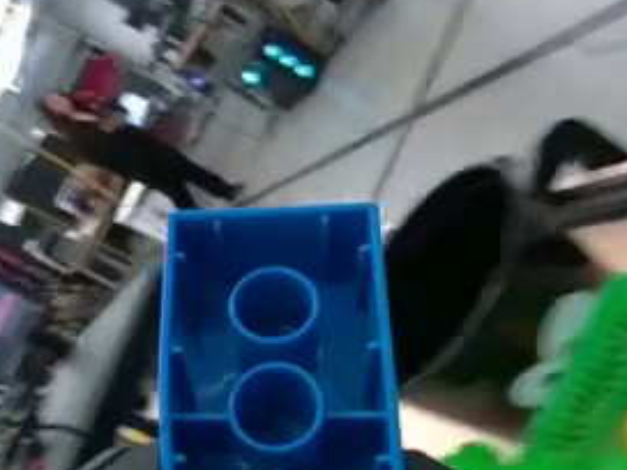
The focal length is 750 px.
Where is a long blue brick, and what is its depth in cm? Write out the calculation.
Location: (273, 459)
Edge pixels: (158, 438), (397, 436)
Apparent size = √((397 − 158)² + (438 − 436)²) = 239 px
Real size ≈ 3.1 cm
Distance from the camera = focal length × real size ÷ apparent size = 750 × 3.1 ÷ 239 = 9.7 cm
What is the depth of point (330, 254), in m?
0.12
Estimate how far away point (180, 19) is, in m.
4.63
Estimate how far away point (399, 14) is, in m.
4.00
